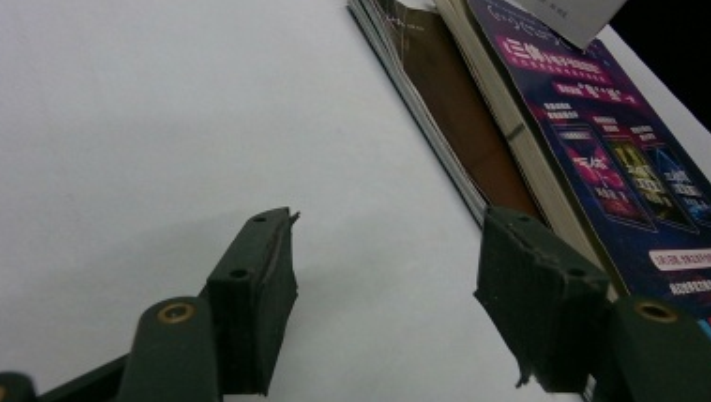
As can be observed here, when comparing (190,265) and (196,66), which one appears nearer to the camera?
(190,265)

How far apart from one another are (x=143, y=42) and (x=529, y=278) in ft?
0.508

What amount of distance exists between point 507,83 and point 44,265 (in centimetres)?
21.4

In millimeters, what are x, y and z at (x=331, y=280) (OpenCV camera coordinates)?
(-8, 26, 132)

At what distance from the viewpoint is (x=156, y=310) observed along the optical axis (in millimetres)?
65

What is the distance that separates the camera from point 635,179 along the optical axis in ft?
0.753

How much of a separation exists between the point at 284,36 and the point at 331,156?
0.233 feet

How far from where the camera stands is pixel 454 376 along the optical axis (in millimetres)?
133

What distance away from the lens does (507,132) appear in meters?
0.212

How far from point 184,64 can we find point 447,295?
0.132 meters

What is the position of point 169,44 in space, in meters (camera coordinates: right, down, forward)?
(-0.072, -0.061, 0.158)

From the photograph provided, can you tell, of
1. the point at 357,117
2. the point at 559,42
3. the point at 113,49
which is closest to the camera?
the point at 113,49

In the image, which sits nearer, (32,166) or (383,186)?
(32,166)

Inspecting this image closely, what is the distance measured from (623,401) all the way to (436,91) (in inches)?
7.00

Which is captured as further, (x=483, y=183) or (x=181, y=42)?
(x=483, y=183)

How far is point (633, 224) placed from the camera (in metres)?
0.201

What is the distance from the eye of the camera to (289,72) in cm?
18.0

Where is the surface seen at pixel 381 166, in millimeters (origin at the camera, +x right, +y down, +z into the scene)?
(11, -15, 173)

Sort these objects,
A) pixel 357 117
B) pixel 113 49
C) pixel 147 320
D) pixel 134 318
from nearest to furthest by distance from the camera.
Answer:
pixel 147 320, pixel 134 318, pixel 113 49, pixel 357 117

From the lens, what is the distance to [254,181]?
0.461 feet

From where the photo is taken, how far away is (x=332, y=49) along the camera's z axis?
20.4cm

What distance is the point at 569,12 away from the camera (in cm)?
30.6

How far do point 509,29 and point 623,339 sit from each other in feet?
0.817
